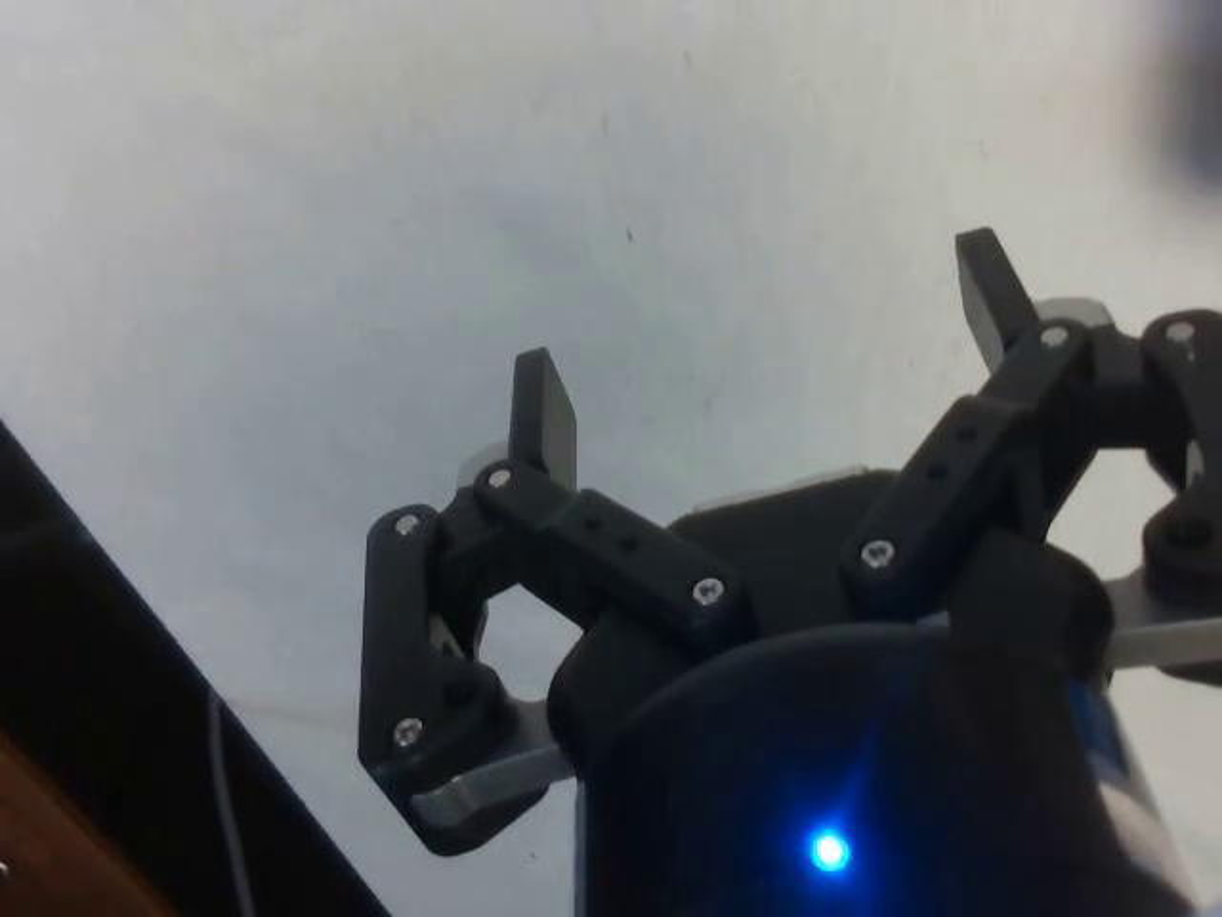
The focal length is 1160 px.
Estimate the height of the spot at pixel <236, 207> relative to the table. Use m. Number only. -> 0.000
